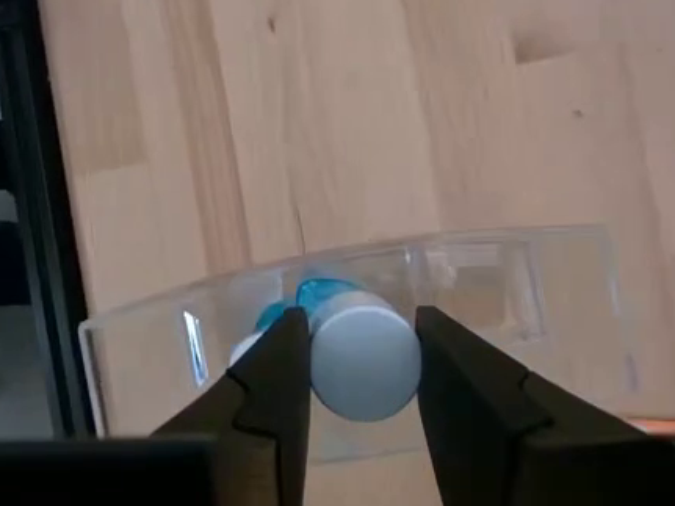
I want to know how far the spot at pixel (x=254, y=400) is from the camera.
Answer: 6.5 centimeters
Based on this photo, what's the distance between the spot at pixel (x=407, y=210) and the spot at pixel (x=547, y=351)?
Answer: 9.2 centimeters
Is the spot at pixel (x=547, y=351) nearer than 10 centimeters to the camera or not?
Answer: No
